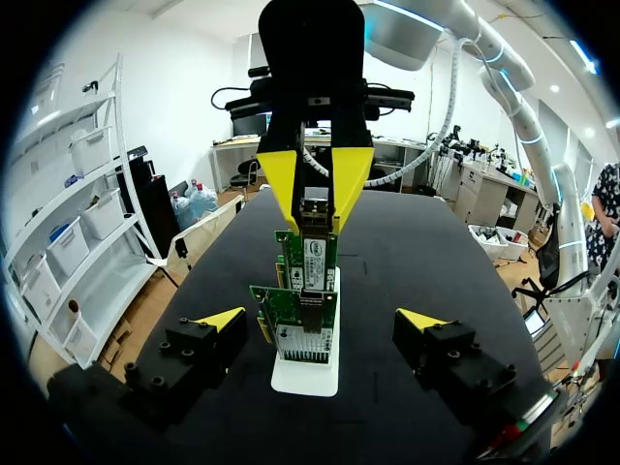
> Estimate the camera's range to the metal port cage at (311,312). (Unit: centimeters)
About 13.7 cm from the camera.
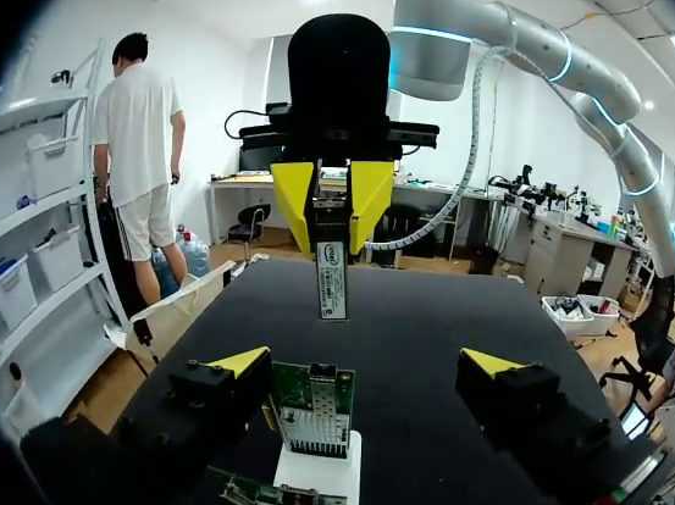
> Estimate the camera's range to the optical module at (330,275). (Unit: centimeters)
About 13.4 cm from the camera.
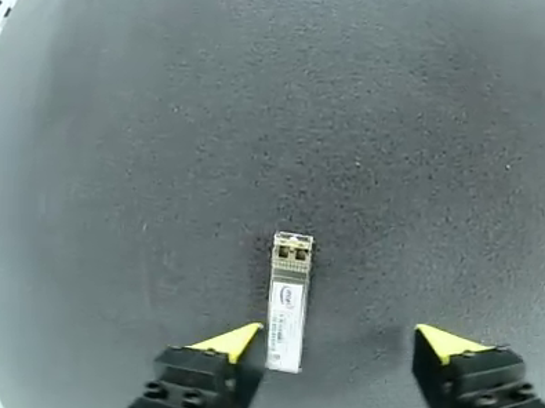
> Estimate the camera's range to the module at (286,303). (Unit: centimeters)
About 10.2 cm from the camera.
